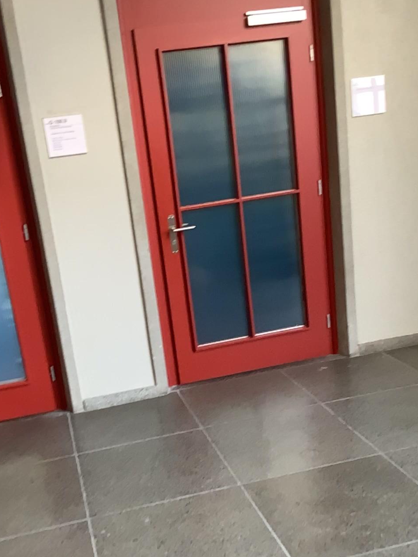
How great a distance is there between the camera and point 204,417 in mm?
3892

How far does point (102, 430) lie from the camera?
3.86 m

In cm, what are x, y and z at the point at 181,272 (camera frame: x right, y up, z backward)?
(-17, 4, -429)

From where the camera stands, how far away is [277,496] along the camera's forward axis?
2.96 metres

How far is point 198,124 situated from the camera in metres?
4.20

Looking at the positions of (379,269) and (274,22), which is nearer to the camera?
(274,22)

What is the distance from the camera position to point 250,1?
4144 millimetres

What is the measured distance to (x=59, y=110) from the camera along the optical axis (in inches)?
153

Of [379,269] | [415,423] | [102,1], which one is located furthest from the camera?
[379,269]

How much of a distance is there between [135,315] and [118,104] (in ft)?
3.98

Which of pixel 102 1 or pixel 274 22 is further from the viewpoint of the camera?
pixel 274 22

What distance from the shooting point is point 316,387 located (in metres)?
4.17

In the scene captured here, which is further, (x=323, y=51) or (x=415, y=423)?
(x=323, y=51)

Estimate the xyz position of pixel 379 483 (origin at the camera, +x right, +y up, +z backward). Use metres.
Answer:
(0.73, -0.88, -2.98)

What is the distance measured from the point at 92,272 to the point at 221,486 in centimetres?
157

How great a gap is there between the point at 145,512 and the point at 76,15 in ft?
8.53

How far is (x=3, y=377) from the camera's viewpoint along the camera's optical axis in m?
4.12

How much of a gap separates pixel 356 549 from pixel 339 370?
193cm

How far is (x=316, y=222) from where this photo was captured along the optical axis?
4474 millimetres

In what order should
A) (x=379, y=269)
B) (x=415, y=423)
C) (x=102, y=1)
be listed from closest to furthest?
(x=415, y=423) → (x=102, y=1) → (x=379, y=269)

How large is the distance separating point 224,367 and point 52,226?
140 cm

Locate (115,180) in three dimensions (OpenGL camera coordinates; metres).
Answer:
(-0.53, 0.56, -4.04)

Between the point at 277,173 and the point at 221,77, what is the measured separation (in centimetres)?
66
